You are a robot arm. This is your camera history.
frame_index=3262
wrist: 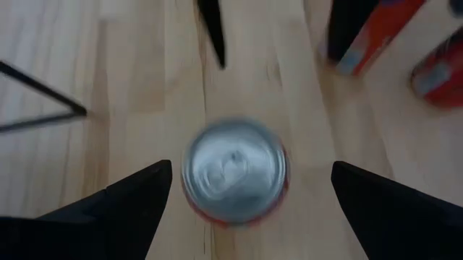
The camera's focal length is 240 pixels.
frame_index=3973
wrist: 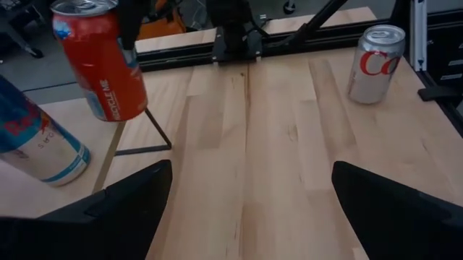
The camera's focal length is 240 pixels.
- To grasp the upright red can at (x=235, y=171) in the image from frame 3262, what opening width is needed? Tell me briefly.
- Somewhere near 0.056 m.
